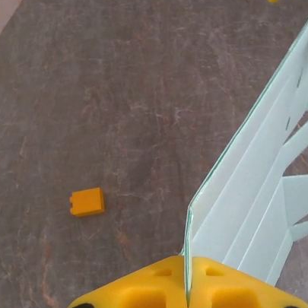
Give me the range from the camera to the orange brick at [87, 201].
404 millimetres.
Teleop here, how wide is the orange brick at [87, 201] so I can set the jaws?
46 millimetres.
